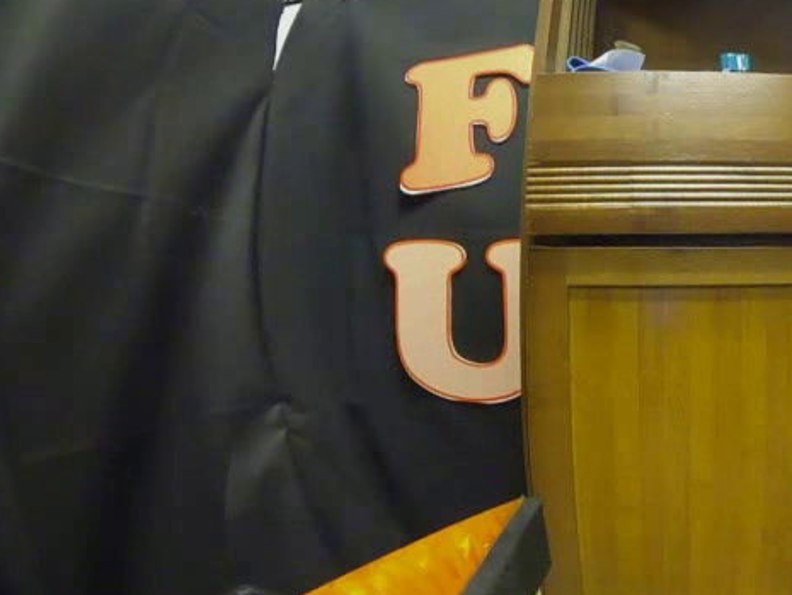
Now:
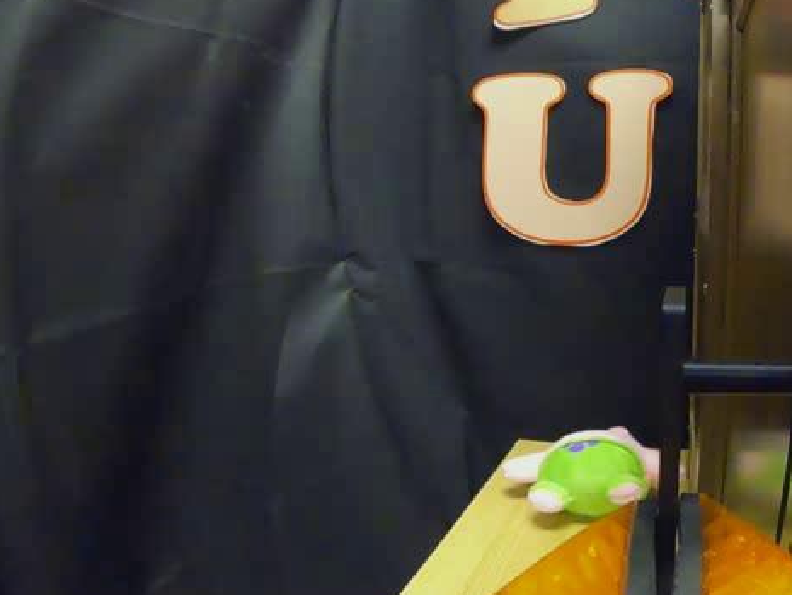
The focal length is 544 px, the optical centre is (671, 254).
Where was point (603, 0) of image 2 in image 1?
[499, 164]
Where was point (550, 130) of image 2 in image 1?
[453, 296]
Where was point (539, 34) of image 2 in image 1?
[440, 200]
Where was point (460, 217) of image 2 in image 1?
[382, 368]
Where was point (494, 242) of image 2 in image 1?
[412, 395]
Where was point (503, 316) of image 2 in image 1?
[424, 455]
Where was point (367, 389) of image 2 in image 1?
[306, 516]
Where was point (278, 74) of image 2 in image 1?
[210, 231]
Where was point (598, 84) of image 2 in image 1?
[494, 253]
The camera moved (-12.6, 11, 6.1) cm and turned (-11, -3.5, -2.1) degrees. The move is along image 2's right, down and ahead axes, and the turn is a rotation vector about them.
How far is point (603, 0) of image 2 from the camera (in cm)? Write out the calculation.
Match in image 1: (499, 164)
Lens distortion: too large to triangulate
Depth ≈ 84.1 cm
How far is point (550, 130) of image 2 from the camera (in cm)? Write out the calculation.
Match in image 1: (453, 296)
Lens distortion: too large to triangulate
Depth ≈ 87.0 cm
